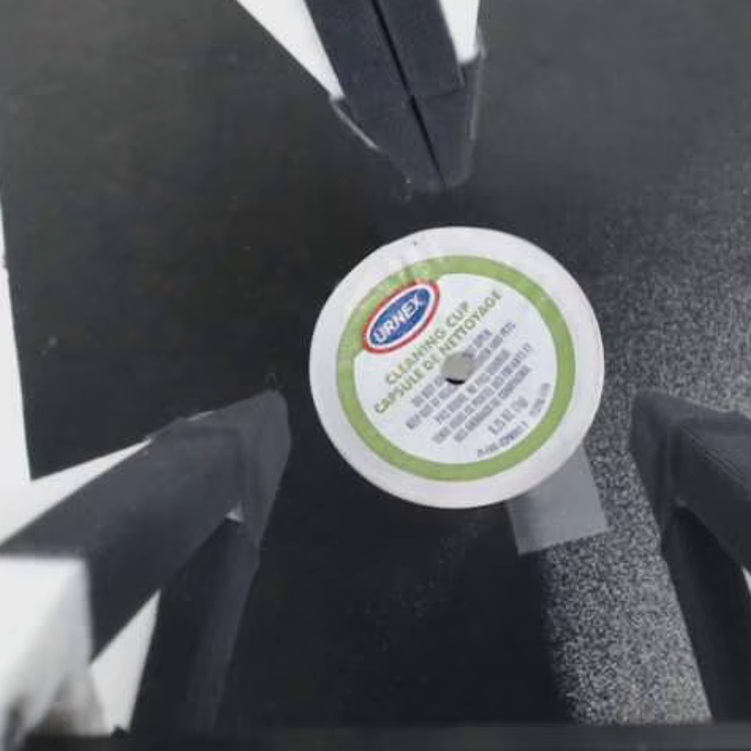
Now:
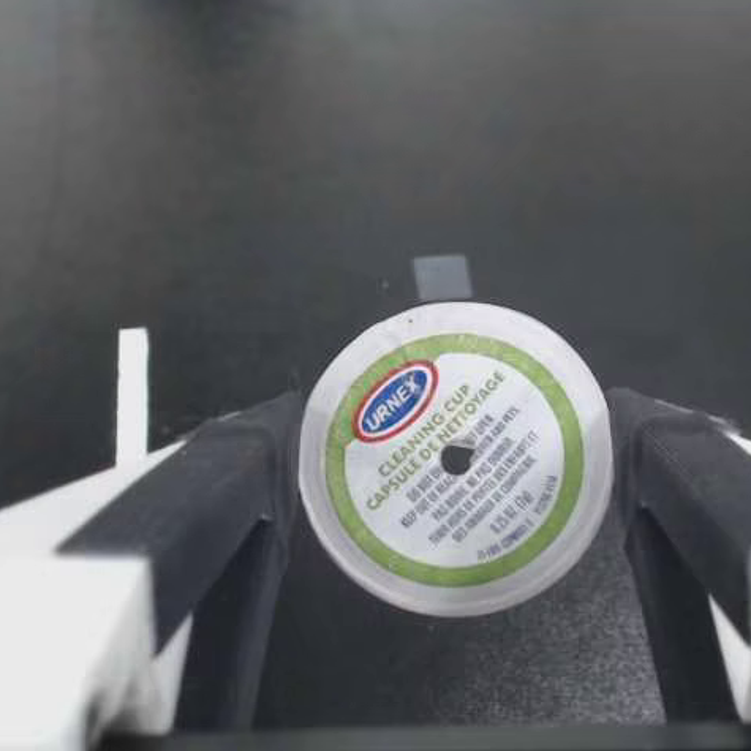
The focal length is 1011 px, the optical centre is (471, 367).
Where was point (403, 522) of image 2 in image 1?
moved
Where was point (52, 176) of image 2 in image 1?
out of view
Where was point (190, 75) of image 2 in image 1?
out of view
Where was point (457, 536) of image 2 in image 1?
moved
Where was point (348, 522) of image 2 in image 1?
moved
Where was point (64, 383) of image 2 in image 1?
out of view
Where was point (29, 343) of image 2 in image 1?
out of view
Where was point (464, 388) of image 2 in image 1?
moved
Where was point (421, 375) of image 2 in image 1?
moved
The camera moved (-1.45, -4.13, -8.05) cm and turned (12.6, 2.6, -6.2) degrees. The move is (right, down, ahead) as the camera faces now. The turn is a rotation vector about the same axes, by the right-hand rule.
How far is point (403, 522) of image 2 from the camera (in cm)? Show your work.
Same point in image 1: it moved, so can't triangulate
Depth by eye ≈ 12.7 cm
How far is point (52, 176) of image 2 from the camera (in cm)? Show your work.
Same point in image 1: out of view, so can't triangulate
Depth by eye ≈ 36.0 cm
